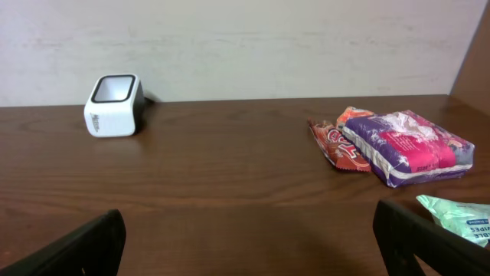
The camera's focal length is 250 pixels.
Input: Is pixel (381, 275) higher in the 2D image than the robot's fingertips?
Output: No.
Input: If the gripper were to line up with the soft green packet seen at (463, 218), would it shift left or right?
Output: I'm going with right.
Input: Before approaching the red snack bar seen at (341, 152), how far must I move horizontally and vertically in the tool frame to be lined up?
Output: Shift 14.6 centimeters right and 10.5 centimeters down.
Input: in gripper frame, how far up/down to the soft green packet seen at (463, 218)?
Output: Go 10.8 centimeters down.
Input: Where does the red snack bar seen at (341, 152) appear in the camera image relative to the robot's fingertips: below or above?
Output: The red snack bar seen at (341, 152) appears above the robot's fingertips in the camera image.
